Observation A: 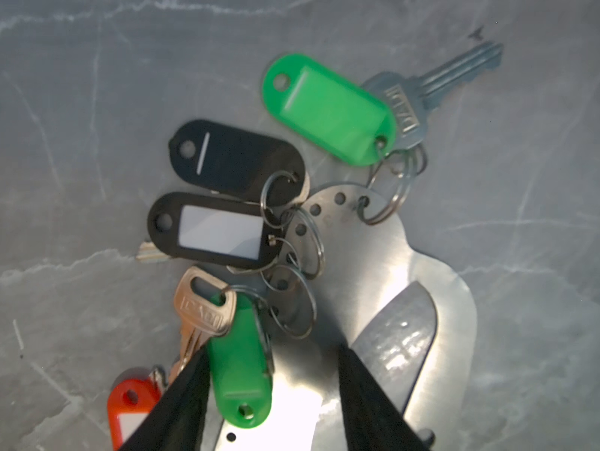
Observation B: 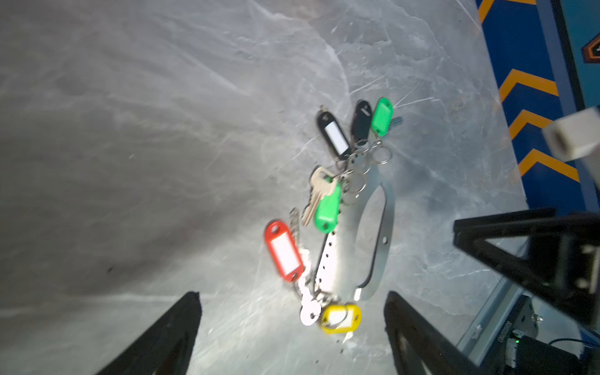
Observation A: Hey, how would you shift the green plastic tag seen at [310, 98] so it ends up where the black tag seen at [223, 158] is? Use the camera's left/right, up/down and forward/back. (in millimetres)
Left: 31 millimeters, down: 19 millimeters, forward: 4 millimeters
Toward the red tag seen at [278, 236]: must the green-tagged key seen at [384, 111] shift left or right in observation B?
Left
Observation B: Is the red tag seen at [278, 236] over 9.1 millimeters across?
Yes
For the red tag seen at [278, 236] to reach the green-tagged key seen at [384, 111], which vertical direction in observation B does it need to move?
Up
